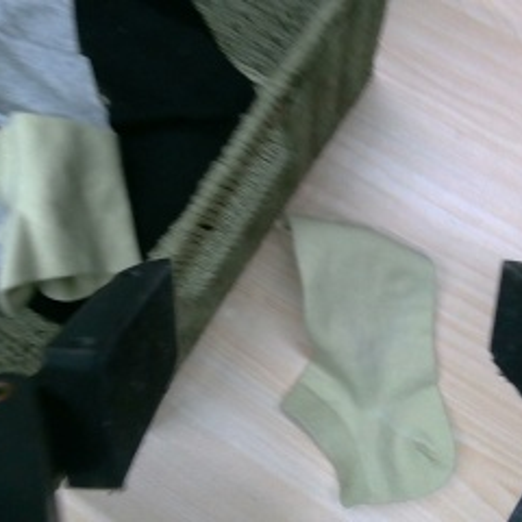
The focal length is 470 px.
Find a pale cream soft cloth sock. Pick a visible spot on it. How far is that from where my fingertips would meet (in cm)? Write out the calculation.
Where the fingertips would meet: at (330, 288), depth ≈ 11.2 cm
Pale cream soft cloth sock: at (64, 233), depth ≈ 22.4 cm
Forward = object depth - fingertip depth = 22.4 - 11.2 = 11.2 cm
Right of the fingertips ≈ -11.8 cm
Down from the fingertips ≈ -1.9 cm
Straight-line distance = sqrt(forward^2 + right^2 + down^2) = sqrt(11.2^2 + (-11.8)^2 + (-1.9)^2) = 16.4 cm
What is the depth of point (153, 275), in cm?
9.0
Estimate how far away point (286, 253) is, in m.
0.278
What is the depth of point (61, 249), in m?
0.222
